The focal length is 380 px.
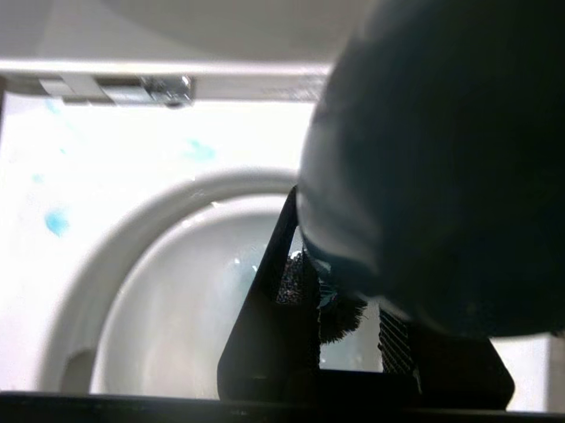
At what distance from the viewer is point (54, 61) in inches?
9.57

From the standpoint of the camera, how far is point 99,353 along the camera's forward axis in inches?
12.65

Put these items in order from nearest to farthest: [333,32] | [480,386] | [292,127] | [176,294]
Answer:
[480,386] < [333,32] < [292,127] < [176,294]

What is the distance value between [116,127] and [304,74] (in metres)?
0.143

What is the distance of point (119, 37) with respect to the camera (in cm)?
21.9

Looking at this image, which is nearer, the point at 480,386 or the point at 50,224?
the point at 480,386

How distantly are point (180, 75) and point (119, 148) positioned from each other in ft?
0.245

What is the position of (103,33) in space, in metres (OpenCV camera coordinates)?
(-0.100, -0.100, 0.218)

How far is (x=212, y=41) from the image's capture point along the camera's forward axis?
21.7cm

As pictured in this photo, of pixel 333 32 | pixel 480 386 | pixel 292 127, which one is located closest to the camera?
pixel 480 386

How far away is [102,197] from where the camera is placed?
0.279m

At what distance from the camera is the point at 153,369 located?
365 millimetres

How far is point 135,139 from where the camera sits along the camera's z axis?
0.281m

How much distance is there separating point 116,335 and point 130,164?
0.498 feet

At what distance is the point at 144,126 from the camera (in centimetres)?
28.1

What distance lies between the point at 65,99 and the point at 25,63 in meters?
0.038

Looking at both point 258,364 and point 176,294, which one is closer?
point 258,364

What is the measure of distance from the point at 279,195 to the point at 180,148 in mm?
96

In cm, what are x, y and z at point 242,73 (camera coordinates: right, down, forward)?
(-2.5, -8.8, 24.1)

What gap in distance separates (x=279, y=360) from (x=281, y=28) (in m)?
0.182

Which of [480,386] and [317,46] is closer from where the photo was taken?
[480,386]

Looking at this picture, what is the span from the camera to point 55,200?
11.11 inches

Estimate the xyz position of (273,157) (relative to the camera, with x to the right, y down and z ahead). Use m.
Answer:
(-0.006, -0.039, 0.270)
